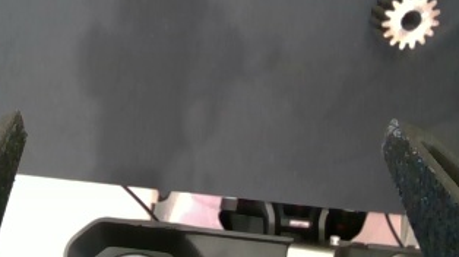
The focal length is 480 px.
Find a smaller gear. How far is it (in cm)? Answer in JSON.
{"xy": [407, 15], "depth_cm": 35.4}
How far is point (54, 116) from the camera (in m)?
0.401
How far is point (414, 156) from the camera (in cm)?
10.9
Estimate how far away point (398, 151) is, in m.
0.118
